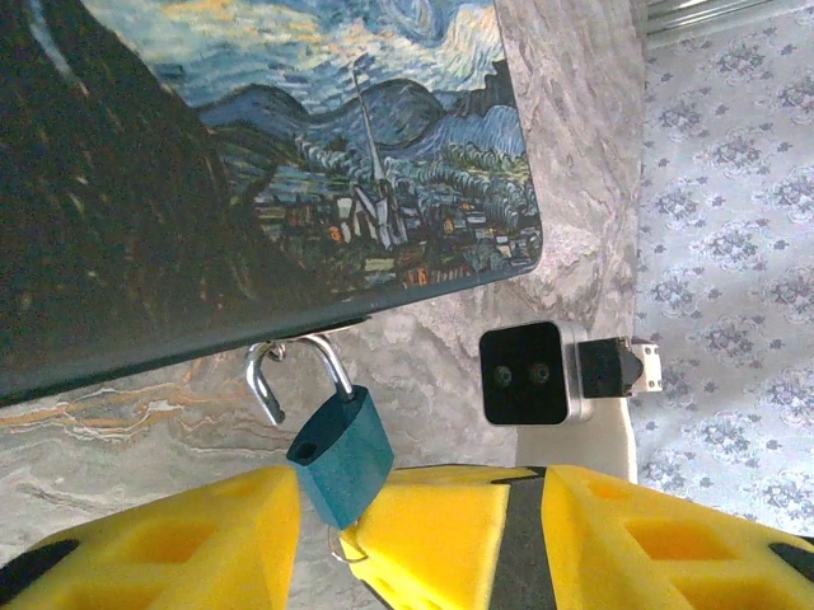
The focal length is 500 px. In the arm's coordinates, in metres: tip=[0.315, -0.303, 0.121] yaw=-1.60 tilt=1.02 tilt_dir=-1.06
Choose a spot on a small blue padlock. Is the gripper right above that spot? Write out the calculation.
Small blue padlock: pixel (340, 454)
Where the gripper would land: (321, 467)
Error right in the image ≈ 0.005 m
Error up in the image ≈ 0.001 m
Image right, in the arm's axes = (cos(yaw), sin(yaw)) = (cos(-1.60), sin(-1.60)) = (-0.029, -1.000)
Image up, in the arm's axes = (-sin(yaw), cos(yaw)) = (1.000, -0.029)
Move = error right × image right + error up × image up = 0.005 × (-0.029, -1.000) + 0.001 × (1.000, -0.029) = (0.001, -0.005) m
Goal = tip + move = (0.315, -0.303) + (0.001, -0.005) = (0.316, -0.308) m
Length of the move = √(0.001² + (-0.005)²) = 0.005 m
Lined up (within 0.02 m)? 0.005 < 0.02, so yes
